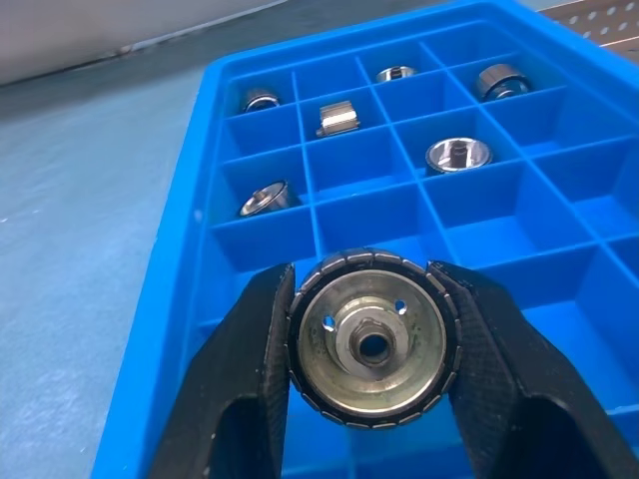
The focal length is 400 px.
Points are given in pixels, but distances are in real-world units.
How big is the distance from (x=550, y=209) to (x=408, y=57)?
19.0 centimetres

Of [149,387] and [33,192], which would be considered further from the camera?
[33,192]

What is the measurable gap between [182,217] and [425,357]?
0.12 meters

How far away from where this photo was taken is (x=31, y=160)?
40.5cm

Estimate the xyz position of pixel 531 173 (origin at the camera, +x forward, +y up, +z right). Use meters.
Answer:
(0.180, 0.032, 0.099)

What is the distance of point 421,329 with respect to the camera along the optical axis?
8.7 centimetres

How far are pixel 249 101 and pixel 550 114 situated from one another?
20.4cm

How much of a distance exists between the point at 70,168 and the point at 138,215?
0.14 m

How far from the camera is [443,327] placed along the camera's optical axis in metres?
0.08

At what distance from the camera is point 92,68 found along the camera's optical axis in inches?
22.79

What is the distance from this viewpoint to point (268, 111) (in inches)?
10.63

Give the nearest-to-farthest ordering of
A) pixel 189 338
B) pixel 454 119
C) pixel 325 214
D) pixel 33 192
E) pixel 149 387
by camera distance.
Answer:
pixel 149 387
pixel 189 338
pixel 325 214
pixel 454 119
pixel 33 192

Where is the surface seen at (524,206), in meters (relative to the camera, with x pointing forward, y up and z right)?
(0.191, 0.017, 0.102)

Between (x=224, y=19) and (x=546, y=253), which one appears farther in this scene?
(x=224, y=19)

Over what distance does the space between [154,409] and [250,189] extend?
0.15 metres

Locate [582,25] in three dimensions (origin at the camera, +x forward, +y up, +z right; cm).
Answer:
(31.7, 17.8, 21.7)

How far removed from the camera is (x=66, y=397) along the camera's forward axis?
7.37 inches

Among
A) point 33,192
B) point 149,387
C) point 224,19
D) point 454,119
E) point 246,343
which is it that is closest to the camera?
point 246,343

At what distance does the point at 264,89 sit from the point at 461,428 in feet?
0.93

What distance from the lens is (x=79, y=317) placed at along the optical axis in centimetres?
22.5

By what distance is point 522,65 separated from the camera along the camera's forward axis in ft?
0.85

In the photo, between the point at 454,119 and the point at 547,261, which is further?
the point at 454,119

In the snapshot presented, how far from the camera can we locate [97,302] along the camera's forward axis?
231 millimetres
